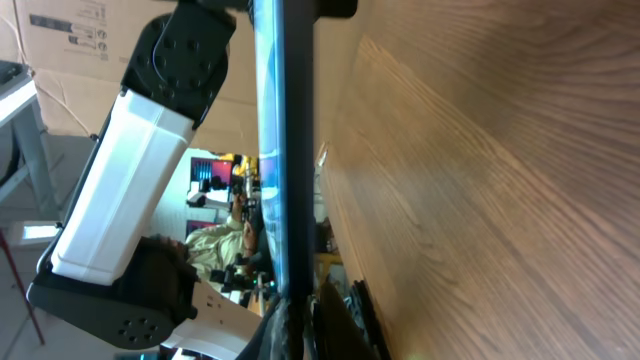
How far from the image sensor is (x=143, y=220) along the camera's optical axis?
27.4 cm

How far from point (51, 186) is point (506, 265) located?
15.998ft

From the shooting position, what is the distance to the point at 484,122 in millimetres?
375

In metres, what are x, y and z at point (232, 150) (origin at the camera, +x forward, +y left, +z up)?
(0.888, 0.232, 0.077)

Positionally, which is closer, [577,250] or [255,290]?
[577,250]

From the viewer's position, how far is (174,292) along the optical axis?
0.336 m

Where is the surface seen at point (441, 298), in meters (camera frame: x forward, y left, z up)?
(0.417, -0.159, -0.154)

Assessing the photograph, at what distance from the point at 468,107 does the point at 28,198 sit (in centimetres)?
464.5

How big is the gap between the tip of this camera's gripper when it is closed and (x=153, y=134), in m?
0.201

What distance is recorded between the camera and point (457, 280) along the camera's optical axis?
15.44 inches

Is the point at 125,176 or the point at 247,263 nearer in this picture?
the point at 125,176

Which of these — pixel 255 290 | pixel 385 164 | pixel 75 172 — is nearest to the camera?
pixel 385 164

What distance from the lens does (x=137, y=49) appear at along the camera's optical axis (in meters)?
0.210

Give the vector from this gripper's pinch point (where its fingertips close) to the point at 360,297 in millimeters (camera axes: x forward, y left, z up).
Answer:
(509, -80, -186)

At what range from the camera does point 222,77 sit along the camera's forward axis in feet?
0.761

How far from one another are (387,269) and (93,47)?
745mm

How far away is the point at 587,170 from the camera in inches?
10.37

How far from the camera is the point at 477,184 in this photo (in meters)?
0.377

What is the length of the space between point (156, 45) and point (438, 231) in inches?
15.03

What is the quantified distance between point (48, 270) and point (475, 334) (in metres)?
0.425

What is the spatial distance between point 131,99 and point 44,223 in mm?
4445

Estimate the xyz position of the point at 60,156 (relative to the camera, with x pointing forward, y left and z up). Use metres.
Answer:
(3.816, 3.047, 0.261)

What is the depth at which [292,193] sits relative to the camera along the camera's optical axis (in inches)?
2.80

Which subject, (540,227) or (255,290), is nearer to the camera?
(540,227)

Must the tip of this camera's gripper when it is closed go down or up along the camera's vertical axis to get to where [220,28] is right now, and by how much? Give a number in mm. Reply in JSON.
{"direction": "up", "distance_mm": 134}

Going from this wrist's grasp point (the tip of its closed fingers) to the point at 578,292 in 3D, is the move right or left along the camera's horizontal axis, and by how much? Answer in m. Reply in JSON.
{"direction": "right", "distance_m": 0.212}

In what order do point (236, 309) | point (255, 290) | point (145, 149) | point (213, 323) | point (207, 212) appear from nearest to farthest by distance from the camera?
point (145, 149) < point (213, 323) < point (236, 309) < point (255, 290) < point (207, 212)
